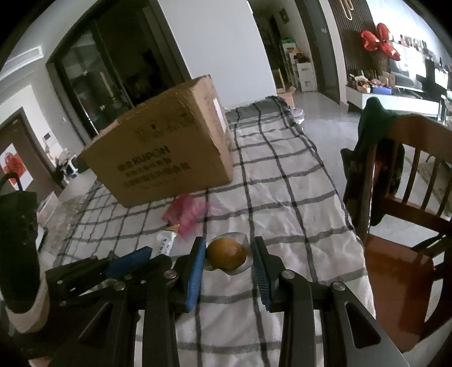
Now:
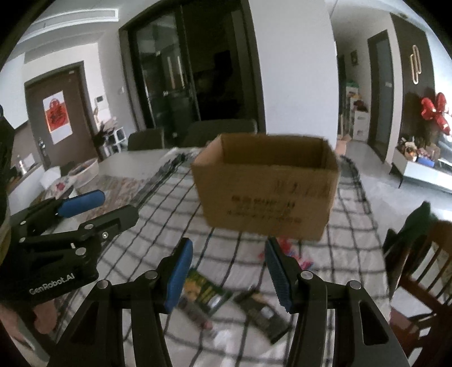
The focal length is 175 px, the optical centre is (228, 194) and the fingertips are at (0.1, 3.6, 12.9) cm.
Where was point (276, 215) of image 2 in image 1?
[161, 168]
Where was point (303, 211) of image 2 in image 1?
[181, 151]
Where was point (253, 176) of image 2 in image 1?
[118, 137]
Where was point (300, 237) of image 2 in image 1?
[205, 186]
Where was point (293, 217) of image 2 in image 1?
[177, 164]
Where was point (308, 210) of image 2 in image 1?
[185, 148]
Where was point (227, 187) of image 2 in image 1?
[109, 160]
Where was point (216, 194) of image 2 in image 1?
[107, 172]
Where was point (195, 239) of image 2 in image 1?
[115, 224]
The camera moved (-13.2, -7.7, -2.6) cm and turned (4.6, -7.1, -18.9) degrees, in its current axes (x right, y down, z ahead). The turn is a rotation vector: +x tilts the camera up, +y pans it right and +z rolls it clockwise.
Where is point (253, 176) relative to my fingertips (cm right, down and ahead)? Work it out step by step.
Same point in image 1: (118, 137)
Lens distortion: too large to triangulate
Depth by eye ≈ 24.6 cm
Right of the camera = (x - centre x) · depth / focal length = (253 - 228) · 24.6 / 175 = 3.5 cm
Down from the camera = (y - centre y) · depth / focal length = (176 - 194) · 24.6 / 175 = -2.5 cm
From the fingertips = (right, down, depth) - fingertips = (3.5, -2.5, 24.6) - (0.1, 3.6, 12.9) = (3.4, -6.1, 11.7) cm
Between the fingers? no
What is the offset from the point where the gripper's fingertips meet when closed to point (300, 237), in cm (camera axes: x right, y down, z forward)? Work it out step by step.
Same point in image 1: (205, 186)
Lens distortion: too large to triangulate
Depth by eye ≈ 29.2 cm
Right of the camera ≈ 13.1 cm
Down from the camera ≈ 7.8 cm
From the fingertips = (right, down, depth) - fingertips = (13.1, 7.8, 29.2) - (0.1, 3.6, 12.9) = (13.0, 4.2, 16.3) cm
Between the fingers? no
